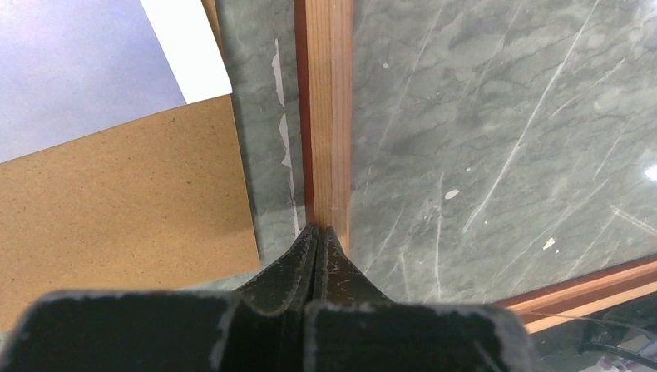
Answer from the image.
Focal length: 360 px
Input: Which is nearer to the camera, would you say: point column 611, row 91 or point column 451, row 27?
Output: Point column 451, row 27
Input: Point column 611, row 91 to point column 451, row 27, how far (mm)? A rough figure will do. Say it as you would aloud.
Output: One hundred twelve millimetres
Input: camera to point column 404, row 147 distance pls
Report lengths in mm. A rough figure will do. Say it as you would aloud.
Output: One hundred sixty-five millimetres
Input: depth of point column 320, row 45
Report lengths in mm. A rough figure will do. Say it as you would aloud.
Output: One hundred twenty-five millimetres
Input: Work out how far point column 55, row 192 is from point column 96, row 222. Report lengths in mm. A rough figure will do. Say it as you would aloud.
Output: Seventeen millimetres
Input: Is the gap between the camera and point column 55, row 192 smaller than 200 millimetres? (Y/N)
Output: Y
